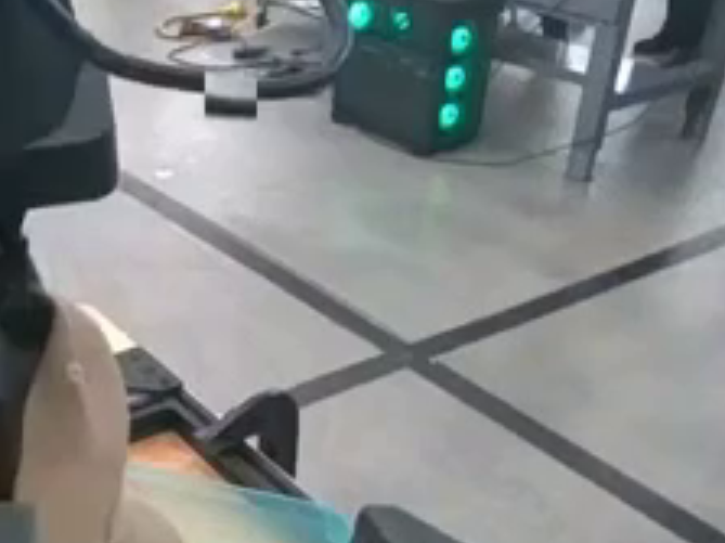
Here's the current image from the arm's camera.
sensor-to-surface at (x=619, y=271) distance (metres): 3.01
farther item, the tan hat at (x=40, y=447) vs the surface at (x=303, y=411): surface at (x=303, y=411)
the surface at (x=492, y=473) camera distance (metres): 2.17
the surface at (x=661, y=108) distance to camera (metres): 4.18
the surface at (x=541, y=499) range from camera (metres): 2.11
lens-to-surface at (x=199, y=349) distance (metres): 2.48
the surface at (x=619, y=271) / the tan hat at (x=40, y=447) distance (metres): 2.73
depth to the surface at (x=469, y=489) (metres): 2.12
